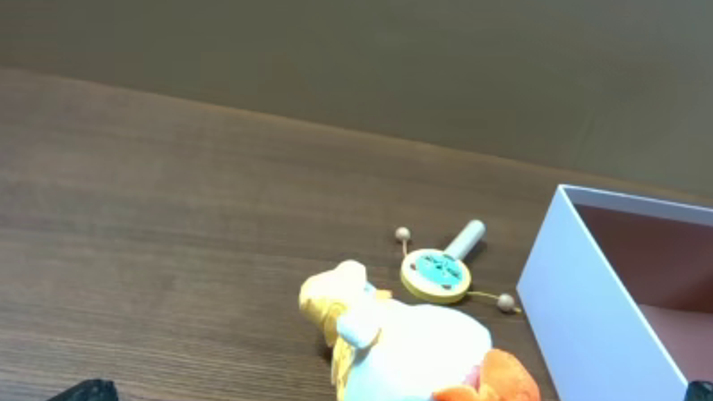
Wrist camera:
Give me the range from the camera to the surface at [439, 208].
507 mm
Which is farther out, the surface at [350, 299] or the surface at [584, 115]?
The surface at [584, 115]
Compute the norm of the vector from the surface at [183, 260] to the surface at [181, 18].
283 mm
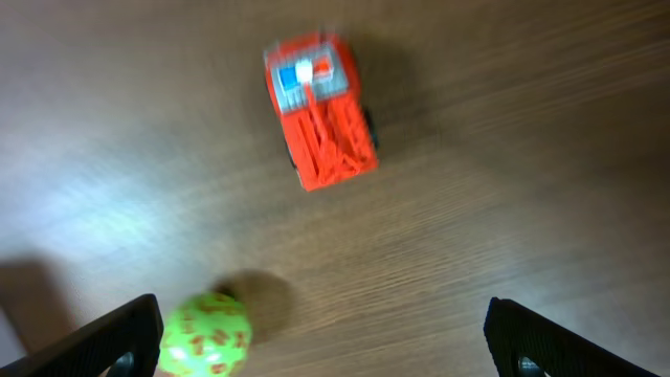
Give me the range from the camera to the surface at [556, 315].
272 mm
Compute the norm of the vector from the surface at [153, 54] to the surface at [50, 142].
115 mm
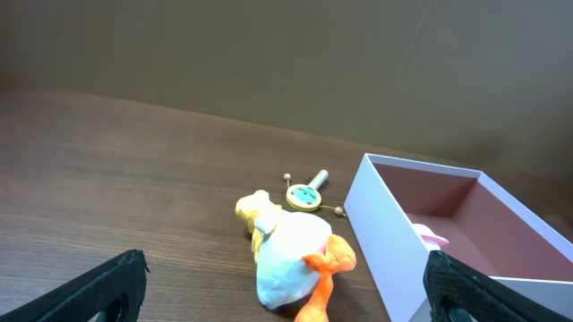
Give me the range from the camera to the surface at [280, 289].
245 mm
Compute the norm of the vector from the surface at [373, 267] to the surface at [550, 67].
586 mm
